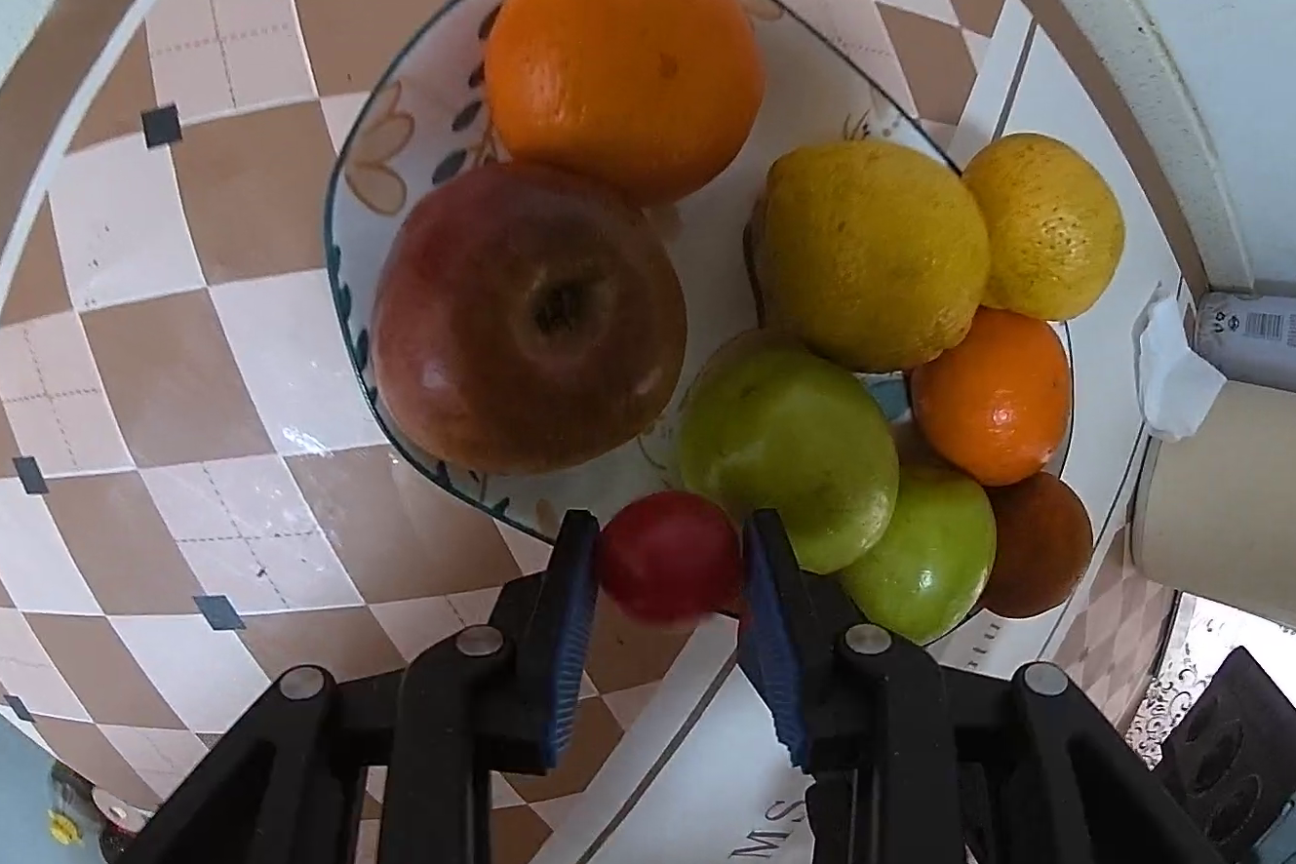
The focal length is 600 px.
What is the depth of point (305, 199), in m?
0.136
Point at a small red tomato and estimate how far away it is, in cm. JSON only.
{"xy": [670, 563], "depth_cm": 10.7}
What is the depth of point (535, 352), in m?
0.097
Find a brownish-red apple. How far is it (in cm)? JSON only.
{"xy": [529, 303], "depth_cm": 9.5}
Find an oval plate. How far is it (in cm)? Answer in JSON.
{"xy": [420, 128], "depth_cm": 12.7}
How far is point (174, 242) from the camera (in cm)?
12.2
